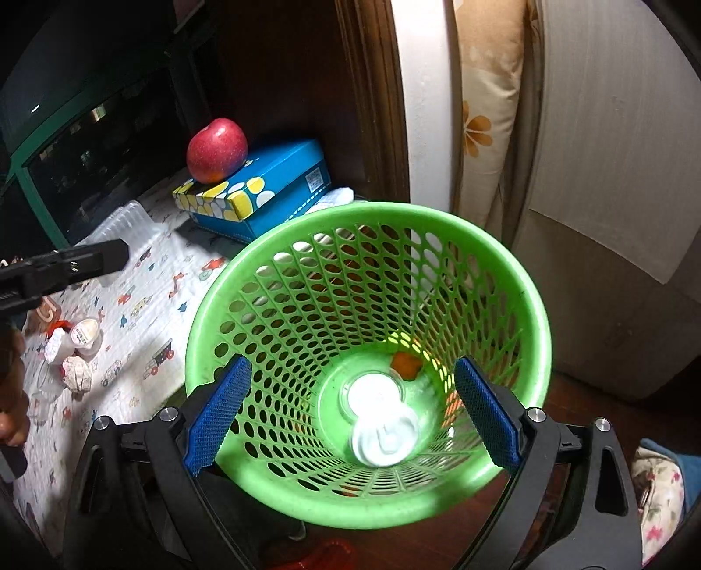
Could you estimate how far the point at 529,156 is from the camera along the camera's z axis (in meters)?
0.525

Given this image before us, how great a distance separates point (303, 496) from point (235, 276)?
190 mm

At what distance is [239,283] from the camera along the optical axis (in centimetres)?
23.5

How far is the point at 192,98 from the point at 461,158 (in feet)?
2.815

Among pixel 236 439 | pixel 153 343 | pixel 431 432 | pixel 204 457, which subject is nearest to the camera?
pixel 204 457

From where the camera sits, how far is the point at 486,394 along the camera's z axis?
3.19 inches

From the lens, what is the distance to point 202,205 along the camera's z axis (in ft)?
1.028

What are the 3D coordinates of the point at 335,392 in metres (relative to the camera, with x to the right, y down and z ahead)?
(-0.025, 0.160, 0.373)

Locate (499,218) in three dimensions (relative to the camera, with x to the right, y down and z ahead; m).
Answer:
(0.420, -0.185, 0.680)

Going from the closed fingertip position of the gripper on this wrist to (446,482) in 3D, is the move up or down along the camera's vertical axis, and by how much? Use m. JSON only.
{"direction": "down", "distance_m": 0.064}

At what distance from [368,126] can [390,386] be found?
0.354 metres

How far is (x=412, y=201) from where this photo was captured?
49.7 cm

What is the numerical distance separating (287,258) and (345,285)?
82 millimetres

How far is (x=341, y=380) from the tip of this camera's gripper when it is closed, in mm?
277

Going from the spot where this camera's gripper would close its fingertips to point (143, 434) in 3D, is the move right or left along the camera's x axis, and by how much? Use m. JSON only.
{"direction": "left", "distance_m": 0.065}

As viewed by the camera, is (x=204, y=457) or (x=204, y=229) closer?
(x=204, y=457)

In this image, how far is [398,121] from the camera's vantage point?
31.4 cm

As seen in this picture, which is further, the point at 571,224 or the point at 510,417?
the point at 571,224

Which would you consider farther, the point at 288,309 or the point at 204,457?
the point at 288,309

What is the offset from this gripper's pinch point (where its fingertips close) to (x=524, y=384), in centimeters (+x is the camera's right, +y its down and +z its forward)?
(10.4, 2.5, 0.4)

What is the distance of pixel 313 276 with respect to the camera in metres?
0.305

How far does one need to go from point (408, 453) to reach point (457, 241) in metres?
0.267

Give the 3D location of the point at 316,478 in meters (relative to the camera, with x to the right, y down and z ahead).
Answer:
(-0.026, 0.139, 0.155)

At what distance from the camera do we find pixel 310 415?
0.339 m

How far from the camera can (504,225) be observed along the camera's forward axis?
2.381 feet

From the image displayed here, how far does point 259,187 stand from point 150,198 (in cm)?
64.2

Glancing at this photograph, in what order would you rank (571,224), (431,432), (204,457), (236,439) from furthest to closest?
(571,224), (431,432), (236,439), (204,457)
